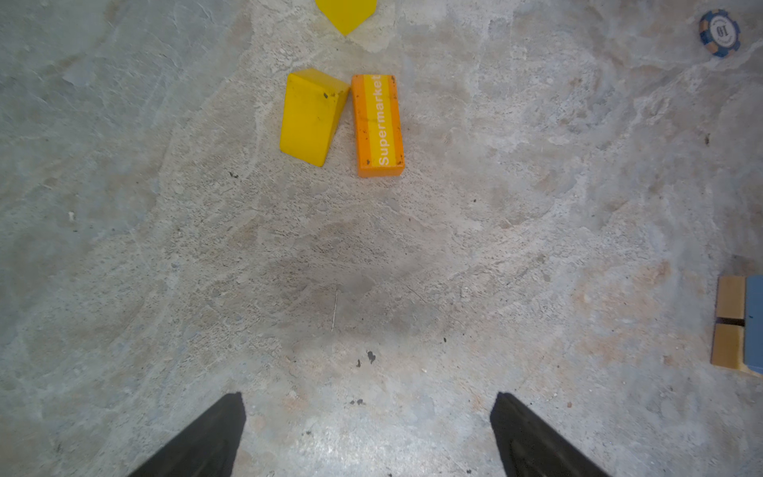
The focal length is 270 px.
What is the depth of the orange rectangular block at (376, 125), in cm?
17.2
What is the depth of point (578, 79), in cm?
20.8
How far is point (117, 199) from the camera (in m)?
0.15
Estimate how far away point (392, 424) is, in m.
0.17
